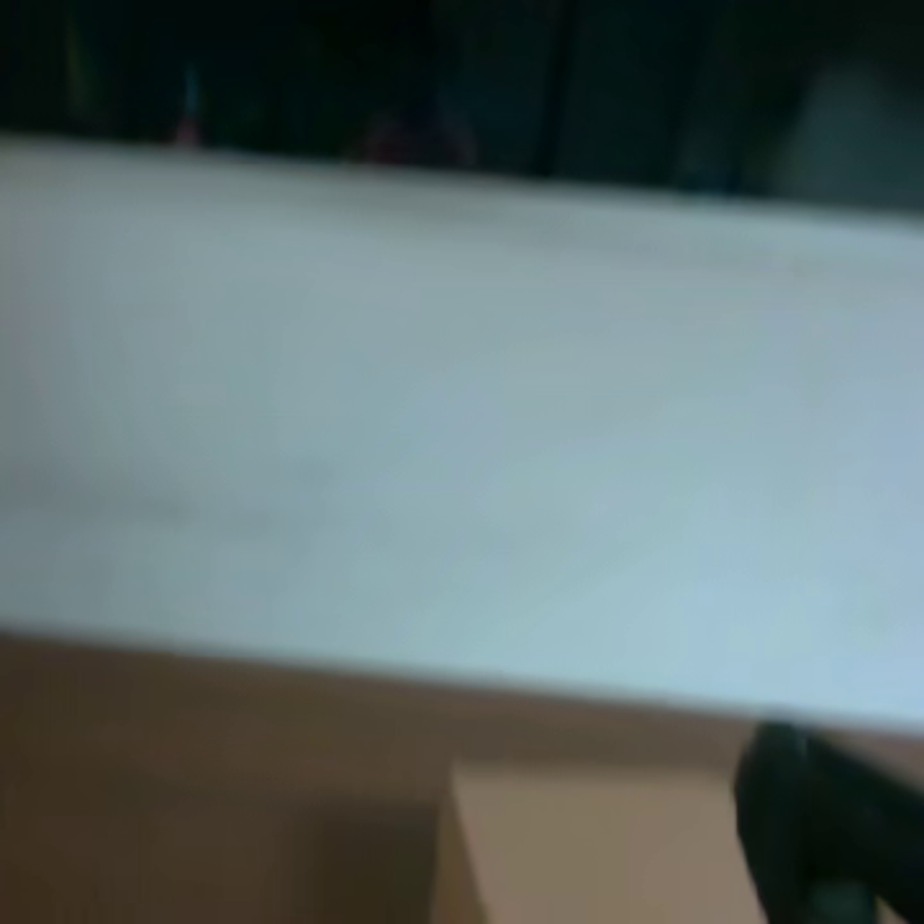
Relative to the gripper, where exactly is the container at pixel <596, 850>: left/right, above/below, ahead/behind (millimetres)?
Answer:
right 115 mm, down 250 mm and forward 190 mm
